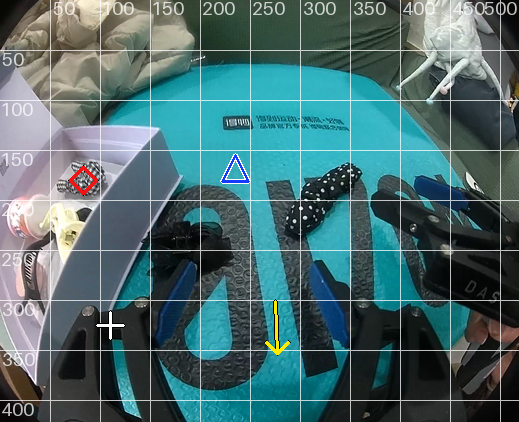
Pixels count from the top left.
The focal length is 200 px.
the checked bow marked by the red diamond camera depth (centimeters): 14.5
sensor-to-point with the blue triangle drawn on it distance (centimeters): 20.2
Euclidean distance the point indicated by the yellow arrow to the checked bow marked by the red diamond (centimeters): 23.0
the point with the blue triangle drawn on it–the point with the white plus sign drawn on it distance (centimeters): 17.6
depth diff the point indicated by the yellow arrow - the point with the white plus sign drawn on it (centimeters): 5.8
